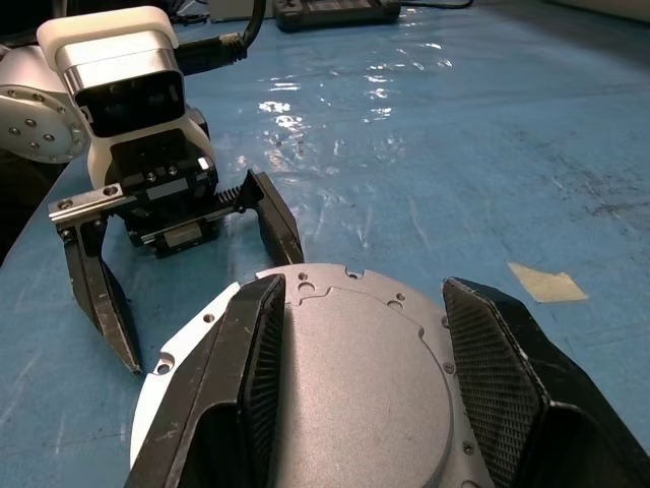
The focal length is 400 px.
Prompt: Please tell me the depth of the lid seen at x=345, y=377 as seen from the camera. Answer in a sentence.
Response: The depth of the lid seen at x=345, y=377 is 90 millimetres.

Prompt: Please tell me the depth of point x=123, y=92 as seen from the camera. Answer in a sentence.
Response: The depth of point x=123, y=92 is 155 millimetres.

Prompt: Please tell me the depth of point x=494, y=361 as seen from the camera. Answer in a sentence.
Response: The depth of point x=494, y=361 is 74 millimetres.

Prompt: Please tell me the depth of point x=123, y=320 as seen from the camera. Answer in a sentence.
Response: The depth of point x=123, y=320 is 169 millimetres.

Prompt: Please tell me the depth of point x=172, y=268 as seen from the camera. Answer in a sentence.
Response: The depth of point x=172, y=268 is 224 millimetres.

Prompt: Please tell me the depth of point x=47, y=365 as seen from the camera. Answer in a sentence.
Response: The depth of point x=47, y=365 is 183 millimetres.

